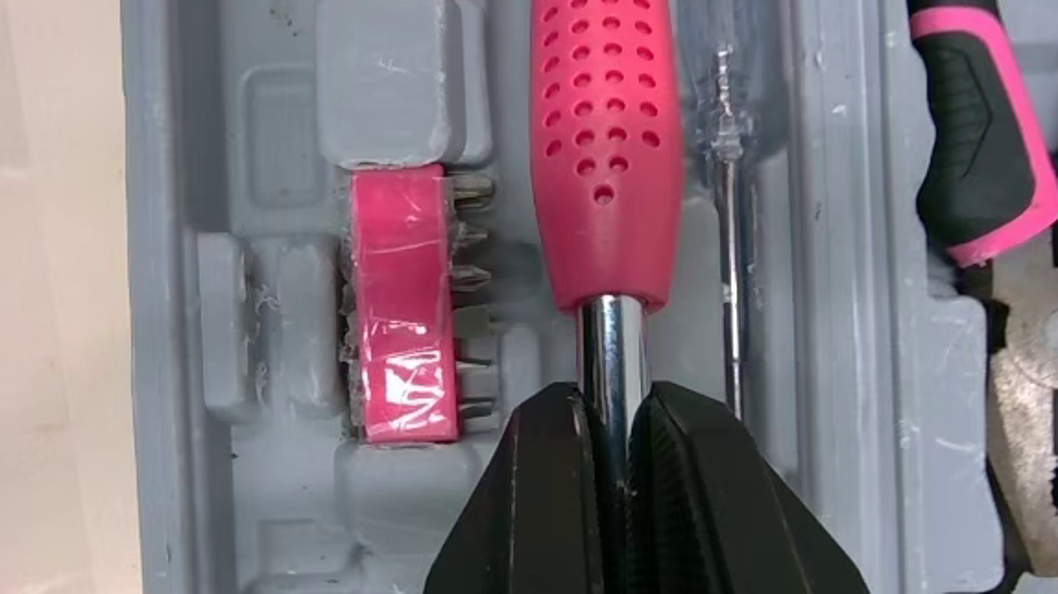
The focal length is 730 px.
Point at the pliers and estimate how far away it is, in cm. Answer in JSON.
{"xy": [1040, 231], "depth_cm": 11.9}
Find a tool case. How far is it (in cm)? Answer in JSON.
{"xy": [294, 535], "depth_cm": 13.1}
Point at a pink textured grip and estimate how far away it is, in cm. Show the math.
Location: (606, 124)
Endpoints: (532, 99), (676, 99)
Span in the image = 676 - 532 = 144 px
Physical span: about 2.0 cm
Distance = focal length * physical span / span in the image = 730 * 2.0 / 144 = 10.1 cm
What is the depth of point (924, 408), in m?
0.122
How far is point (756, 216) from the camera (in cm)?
12.3
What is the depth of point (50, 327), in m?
0.141
